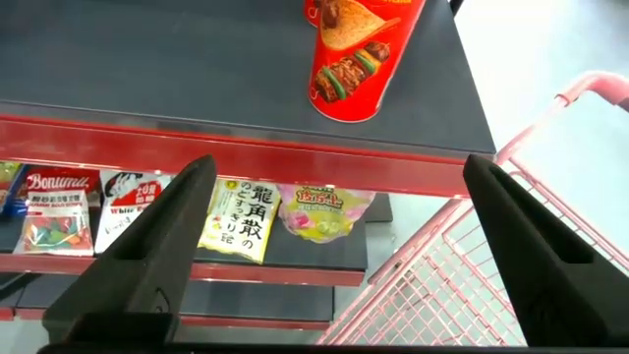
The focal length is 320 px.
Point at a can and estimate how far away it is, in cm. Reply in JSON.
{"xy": [366, 28], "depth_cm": 19.5}
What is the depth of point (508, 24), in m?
2.121
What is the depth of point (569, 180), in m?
1.630
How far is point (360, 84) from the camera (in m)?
0.231
